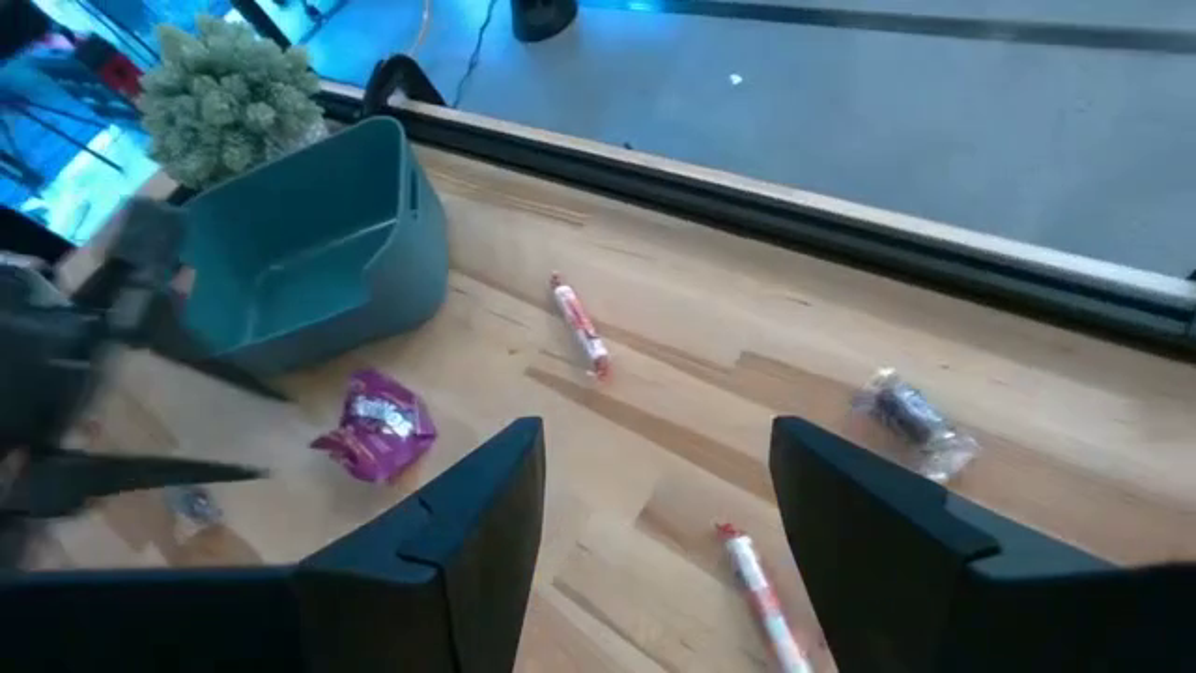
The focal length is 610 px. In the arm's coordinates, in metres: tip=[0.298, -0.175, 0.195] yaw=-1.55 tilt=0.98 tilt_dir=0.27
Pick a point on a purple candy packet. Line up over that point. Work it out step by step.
Purple candy packet: at (384, 436)
Where the gripper would land: (786, 611)
Gap right in the picture ≈ -0.223 m
Gap up in the picture ≈ 0.107 m
Picture right, in the arm's axes = (cos(yaw), sin(yaw)) = (cos(-1.55), sin(-1.55)) = (0.021, -1.000)
Picture up, in the arm's axes = (-sin(yaw), cos(yaw)) = (1.000, 0.021)
Move = gap right * picture right + gap up * picture up = -0.223 * (0.021, -1.000) + 0.107 * (1.000, 0.021) = (0.102, 0.225) m
Goal = tip + move = (0.298, -0.175) + (0.102, 0.225) = (0.400, 0.050) m
Distance to move = sqrt(0.102^2 + 0.225^2) = 0.247 m
Lined up to begin with (within 0.02 m)? 0.247 >= 0.02, so no
